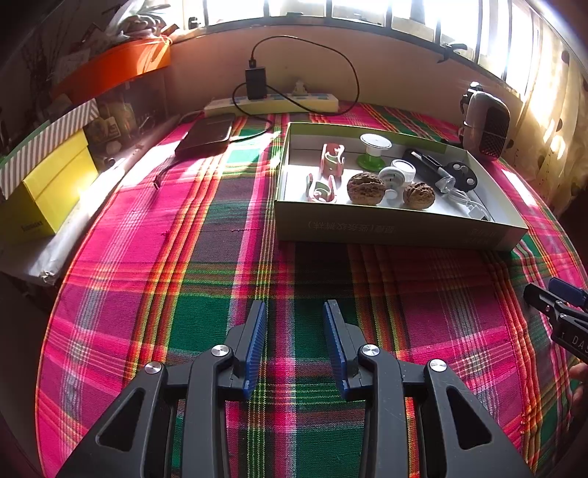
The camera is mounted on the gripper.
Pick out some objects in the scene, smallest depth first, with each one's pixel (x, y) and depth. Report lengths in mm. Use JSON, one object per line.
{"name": "shallow cardboard box", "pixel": [299, 220], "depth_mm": 143}
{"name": "brown walnut", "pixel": [364, 188], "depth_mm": 166}
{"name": "brown walnut", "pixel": [419, 196], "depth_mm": 166}
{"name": "white cable", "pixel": [458, 196], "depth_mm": 192}
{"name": "black power adapter", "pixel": [255, 77], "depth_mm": 324}
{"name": "white power strip", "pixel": [273, 103], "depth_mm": 350}

